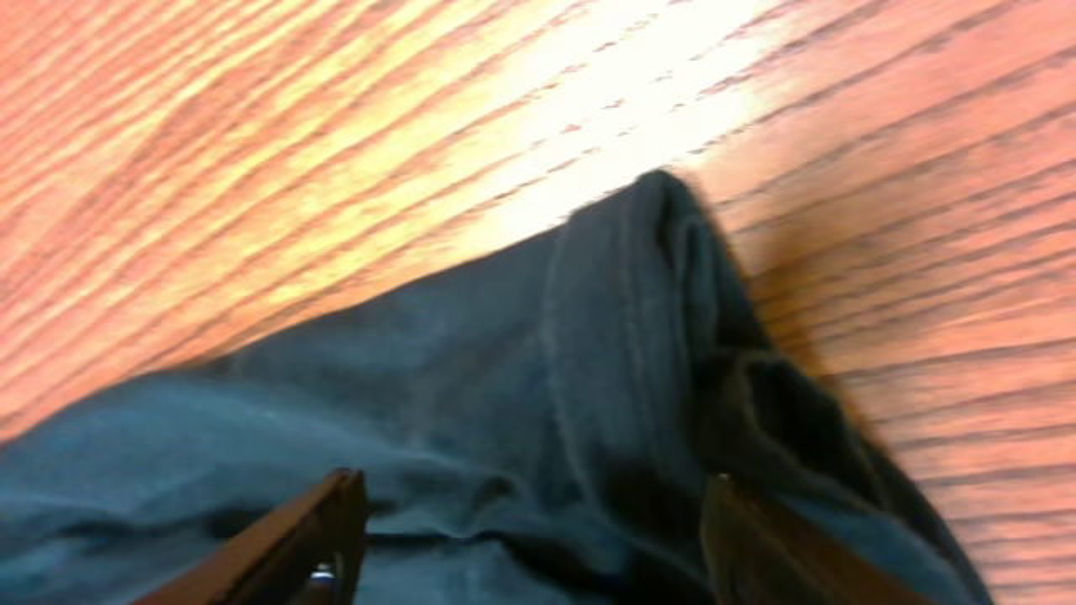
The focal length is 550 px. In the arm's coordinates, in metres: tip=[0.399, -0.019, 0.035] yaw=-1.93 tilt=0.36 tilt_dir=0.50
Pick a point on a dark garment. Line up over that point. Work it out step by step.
Dark garment: pixel (540, 392)
Spot straight below the gripper: (570, 429)
Error right in the picture ≈ -0.009 m
Error up in the picture ≈ 0.005 m
Picture right, in the arm's axes = (cos(yaw), sin(yaw)) = (cos(-1.93), sin(-1.93)) = (-0.352, -0.936)
Picture up, in the arm's axes = (-sin(yaw), cos(yaw)) = (0.936, -0.352)
Move = error right × picture right + error up × picture up = -0.009 × (-0.352, -0.936) + 0.005 × (0.936, -0.352) = (0.008, 0.007) m
Goal = tip + move = (0.399, -0.019) + (0.008, 0.007) = (0.407, -0.012) m
Length of the move = √(0.008² + 0.007²) = 0.011 m
Lined up already (within 0.02 m)? 0.011 < 0.02, so yes
